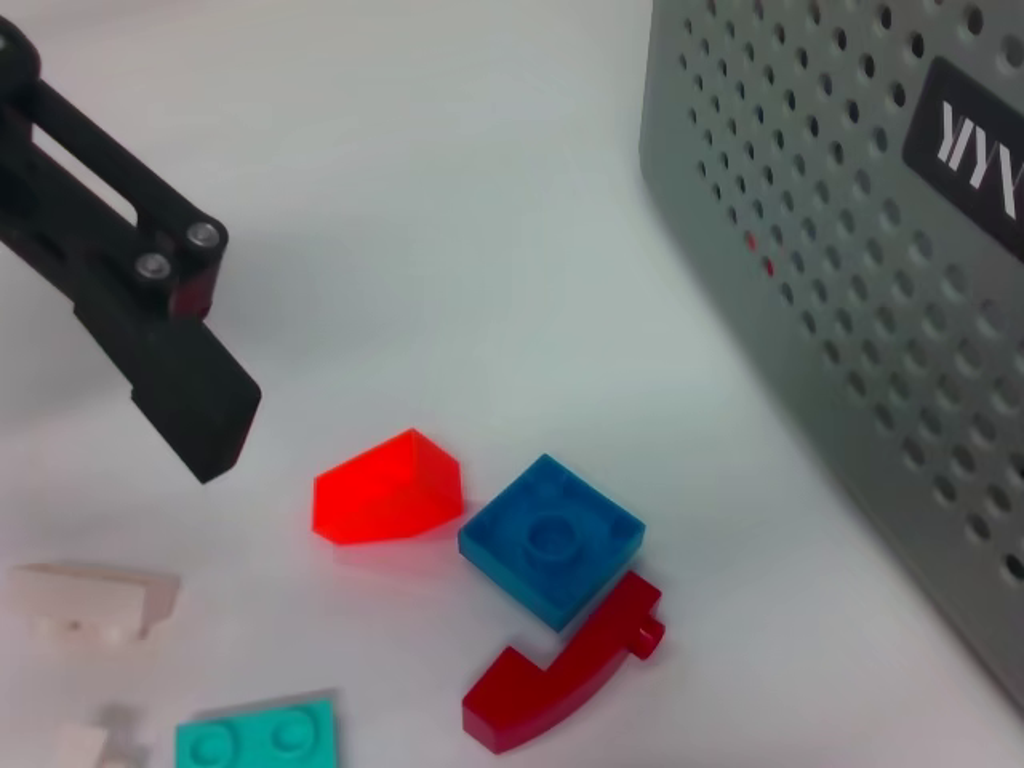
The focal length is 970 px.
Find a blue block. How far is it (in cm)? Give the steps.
Pixel: (549, 540)
Opposite edges: (499, 494), (606, 583)
Apparent span = sqrt((606 - 499)^2 + (583 - 494)^2) = 139 px
Physical span: about 3.4 cm
Distance from the camera = focal length * physical span / apparent span = 970 * 3.4 / 139 = 23.7 cm
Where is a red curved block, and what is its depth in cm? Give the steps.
Pixel: (520, 700)
Opposite edges: (469, 732), (660, 591)
Apparent span = sqrt((660 - 469)^2 + (732 - 591)^2) = 237 px
Physical span: about 5.1 cm
Distance from the camera = focal length * physical span / apparent span = 970 * 5.1 / 237 = 20.9 cm
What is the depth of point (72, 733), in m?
0.194
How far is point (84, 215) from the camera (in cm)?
15.7
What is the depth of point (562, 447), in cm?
26.1
